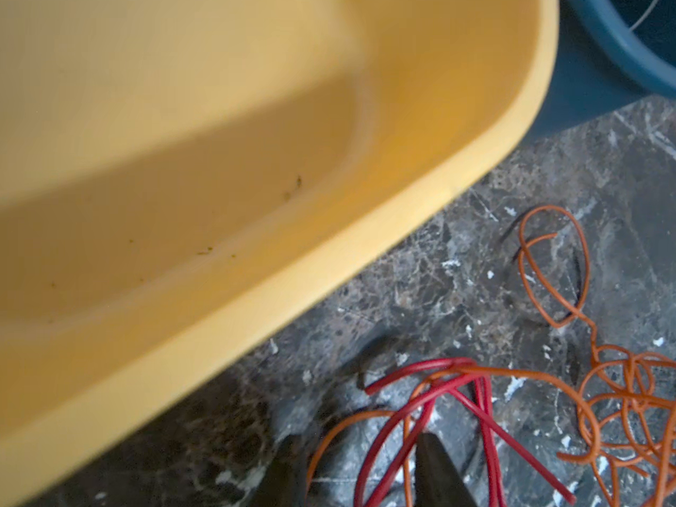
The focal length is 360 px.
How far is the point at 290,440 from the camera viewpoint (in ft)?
0.297

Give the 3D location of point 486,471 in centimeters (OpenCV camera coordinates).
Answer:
(5.5, 7.5, 12.9)

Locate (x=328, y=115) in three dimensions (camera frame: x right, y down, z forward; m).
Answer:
(-0.003, -0.043, 0.120)

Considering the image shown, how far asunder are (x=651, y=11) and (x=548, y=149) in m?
0.093

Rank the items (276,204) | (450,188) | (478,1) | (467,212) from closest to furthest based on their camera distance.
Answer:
(450,188)
(478,1)
(276,204)
(467,212)

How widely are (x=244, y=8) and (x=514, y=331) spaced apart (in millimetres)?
147

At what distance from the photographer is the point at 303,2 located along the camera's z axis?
4.79 inches

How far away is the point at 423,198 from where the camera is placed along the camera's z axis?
0.054 m

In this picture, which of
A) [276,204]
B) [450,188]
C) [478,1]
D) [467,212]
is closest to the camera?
[450,188]

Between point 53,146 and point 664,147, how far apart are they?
0.959ft

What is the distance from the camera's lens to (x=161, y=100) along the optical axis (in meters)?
0.103

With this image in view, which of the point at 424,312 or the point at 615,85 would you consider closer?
the point at 615,85

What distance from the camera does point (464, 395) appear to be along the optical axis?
0.130m

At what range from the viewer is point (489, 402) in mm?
129

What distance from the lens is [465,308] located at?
0.136 meters

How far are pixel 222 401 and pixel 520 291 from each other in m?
0.120

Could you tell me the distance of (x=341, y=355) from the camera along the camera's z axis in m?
0.115

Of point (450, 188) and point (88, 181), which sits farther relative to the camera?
point (88, 181)

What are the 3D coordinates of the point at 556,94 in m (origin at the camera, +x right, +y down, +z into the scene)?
(0.068, -0.046, 0.106)

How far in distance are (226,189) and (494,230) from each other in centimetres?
10.6

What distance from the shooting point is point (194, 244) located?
101 mm

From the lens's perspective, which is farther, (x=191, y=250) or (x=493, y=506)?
(x=493, y=506)

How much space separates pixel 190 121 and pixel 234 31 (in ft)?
0.103
